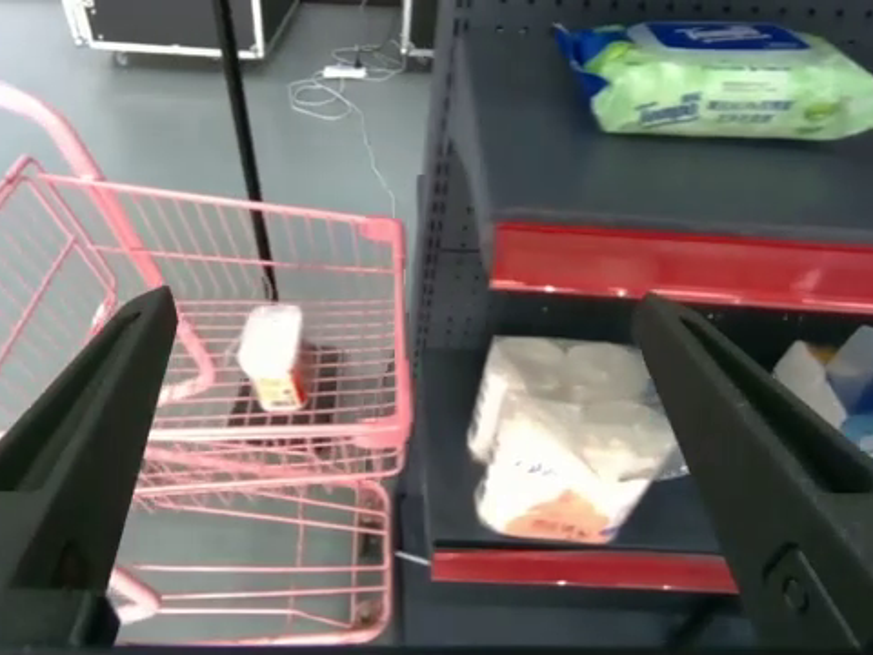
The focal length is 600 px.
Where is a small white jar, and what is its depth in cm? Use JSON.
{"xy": [270, 355], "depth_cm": 62.8}
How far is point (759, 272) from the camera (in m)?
0.350
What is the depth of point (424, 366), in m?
0.839
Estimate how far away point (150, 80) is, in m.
2.518
